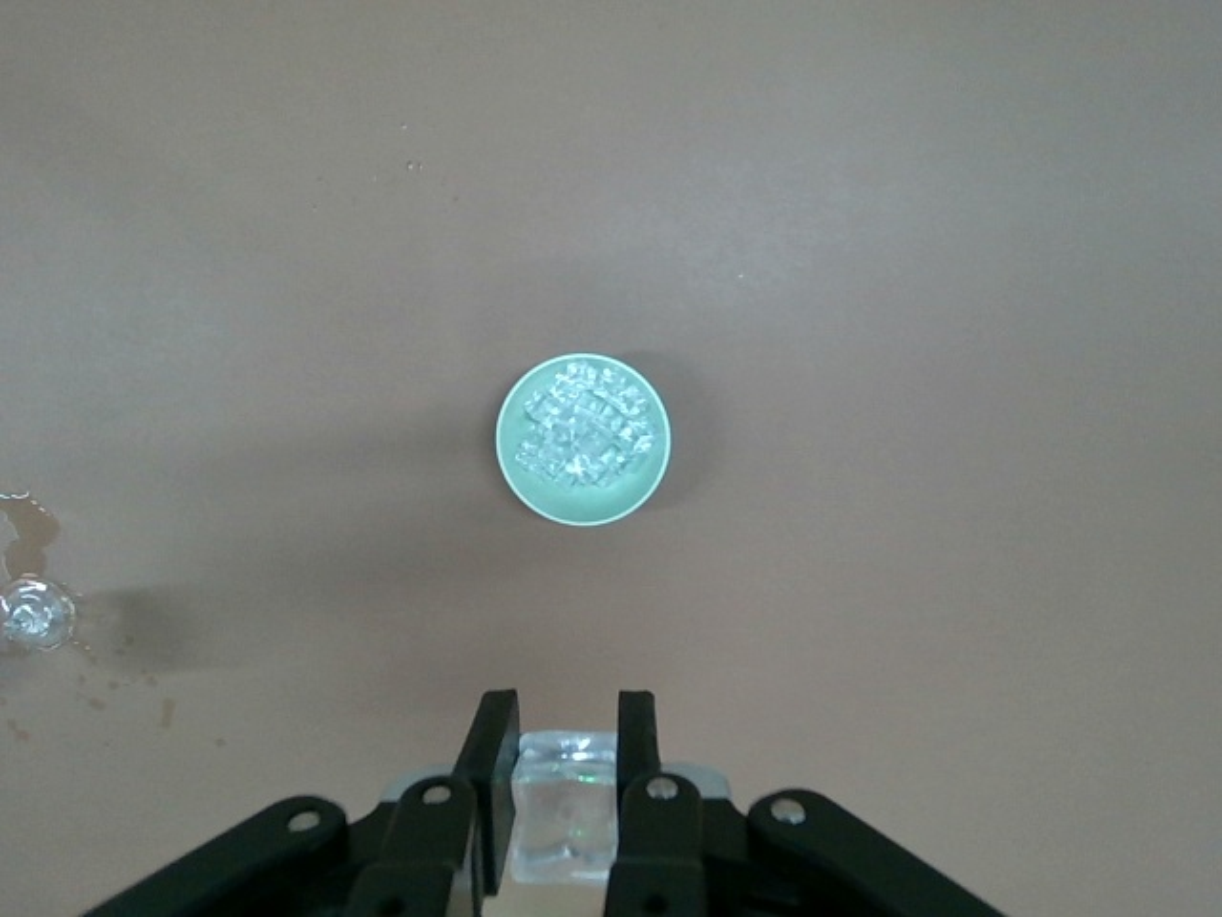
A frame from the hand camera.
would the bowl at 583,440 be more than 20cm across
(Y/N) N
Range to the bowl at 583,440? approx. 59.5cm
